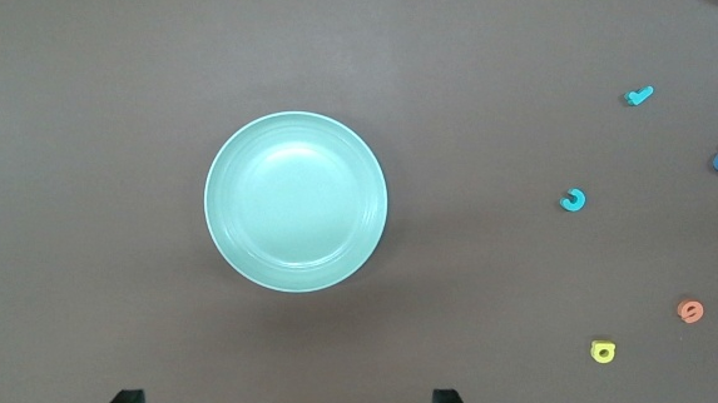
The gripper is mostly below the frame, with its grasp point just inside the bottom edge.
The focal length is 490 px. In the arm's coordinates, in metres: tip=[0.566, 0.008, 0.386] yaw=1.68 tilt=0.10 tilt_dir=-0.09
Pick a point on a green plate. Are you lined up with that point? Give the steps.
Green plate: at (295, 203)
Where the gripper would land: (318, 208)
Error right in the image: about -0.026 m
Error up in the image: about 0.007 m
Image right, in the arm's axes = (cos(yaw), sin(yaw)) = (cos(1.68), sin(1.68)) = (-0.109, 0.994)
Image up, in the arm's axes = (-sin(yaw), cos(yaw)) = (-0.994, -0.109)
Move = error right * image right + error up * image up = -0.026 * (-0.109, 0.994) + 0.007 * (-0.994, -0.109) = (-0.004, -0.027) m
Target = tip + move = (0.566, 0.008) + (-0.004, -0.027) = (0.562, -0.019) m
Distance to move = sqrt((-0.004)^2 + (-0.027)^2) = 0.027 m
Lined up (within 0.02 m)? 0.027 >= 0.02, so no
